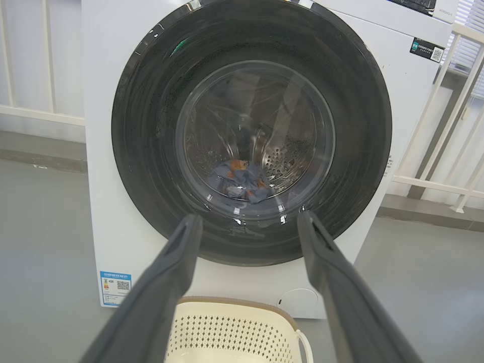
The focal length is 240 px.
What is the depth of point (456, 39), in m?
0.981
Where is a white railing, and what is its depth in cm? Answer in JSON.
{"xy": [465, 190], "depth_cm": 120.0}
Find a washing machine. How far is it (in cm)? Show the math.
Pixel: (256, 96)
Edge pixels: (87, 159), (399, 159)
Size in the image = 399 − 87 = 312 px
True size ≈ 56.5 cm
Distance from the camera = focal length × true size / size in the image = 240 × 56.5 / 312 = 43.5 cm
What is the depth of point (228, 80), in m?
0.401
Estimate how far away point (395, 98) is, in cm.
42.5
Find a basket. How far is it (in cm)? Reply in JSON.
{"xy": [227, 329], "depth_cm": 50.7}
